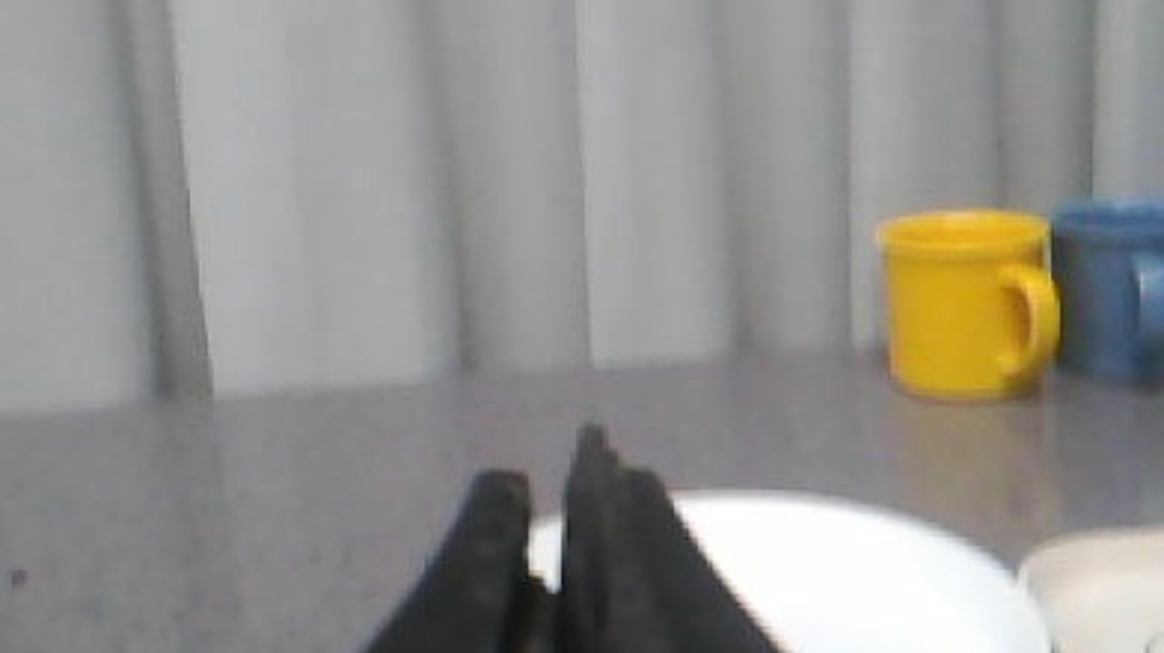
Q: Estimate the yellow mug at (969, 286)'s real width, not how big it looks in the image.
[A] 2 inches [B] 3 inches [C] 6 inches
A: B
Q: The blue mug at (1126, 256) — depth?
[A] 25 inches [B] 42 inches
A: A
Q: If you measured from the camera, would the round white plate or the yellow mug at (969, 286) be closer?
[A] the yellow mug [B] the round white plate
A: B
